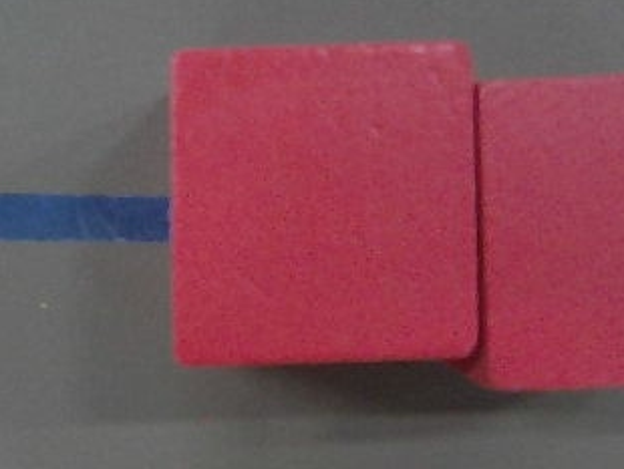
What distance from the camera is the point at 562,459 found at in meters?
0.211

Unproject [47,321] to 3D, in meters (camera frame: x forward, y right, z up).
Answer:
(0.194, -0.056, -0.018)

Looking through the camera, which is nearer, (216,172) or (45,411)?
(216,172)

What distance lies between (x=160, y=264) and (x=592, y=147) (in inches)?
3.50

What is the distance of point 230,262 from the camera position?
0.490 ft

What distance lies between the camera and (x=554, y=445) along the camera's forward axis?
0.690 ft

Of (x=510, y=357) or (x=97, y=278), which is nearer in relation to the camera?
(x=510, y=357)

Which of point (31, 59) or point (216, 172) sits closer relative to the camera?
point (216, 172)

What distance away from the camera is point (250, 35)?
198 millimetres

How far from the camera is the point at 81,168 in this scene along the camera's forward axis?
0.636ft

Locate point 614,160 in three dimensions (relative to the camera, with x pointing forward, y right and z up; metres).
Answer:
(0.158, 0.048, 0.012)

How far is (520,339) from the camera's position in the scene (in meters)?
0.156

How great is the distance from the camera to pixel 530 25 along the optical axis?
207 mm

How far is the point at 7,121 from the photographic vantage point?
0.191 m

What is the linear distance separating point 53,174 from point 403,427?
0.093 meters

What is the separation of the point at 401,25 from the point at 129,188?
2.67 inches

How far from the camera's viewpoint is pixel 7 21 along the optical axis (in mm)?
191

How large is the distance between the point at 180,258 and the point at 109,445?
6.7 cm

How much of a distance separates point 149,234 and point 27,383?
0.041m

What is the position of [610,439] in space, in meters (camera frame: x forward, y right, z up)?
(0.212, 0.064, -0.044)

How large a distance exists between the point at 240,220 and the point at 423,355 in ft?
0.120
